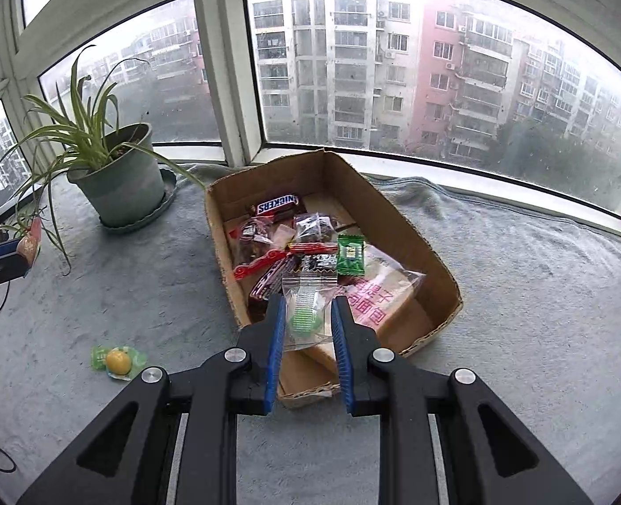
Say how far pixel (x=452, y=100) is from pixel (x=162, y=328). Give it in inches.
Roughly 18.3 in in a straight line.
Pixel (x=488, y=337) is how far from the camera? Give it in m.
I'd estimate 0.230 m.
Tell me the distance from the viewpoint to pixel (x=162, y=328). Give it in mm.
The camera is 253 mm from pixel (x=162, y=328).
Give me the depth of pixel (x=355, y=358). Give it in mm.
It's 85 mm away.
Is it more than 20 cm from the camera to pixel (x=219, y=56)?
yes
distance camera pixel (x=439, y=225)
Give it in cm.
The depth is 33.2 cm.
